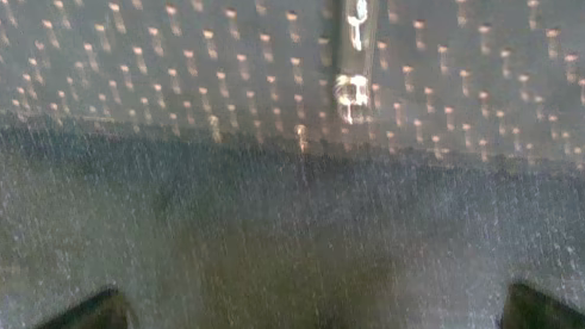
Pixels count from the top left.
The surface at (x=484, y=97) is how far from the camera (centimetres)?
Around 17.8 centimetres
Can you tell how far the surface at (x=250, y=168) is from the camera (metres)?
Around 0.245 metres
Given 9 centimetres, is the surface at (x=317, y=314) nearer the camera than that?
Nope
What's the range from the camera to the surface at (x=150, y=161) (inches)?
Around 10.0 inches
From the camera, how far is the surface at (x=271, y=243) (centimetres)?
Around 22.3 centimetres
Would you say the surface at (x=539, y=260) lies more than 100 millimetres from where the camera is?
Yep
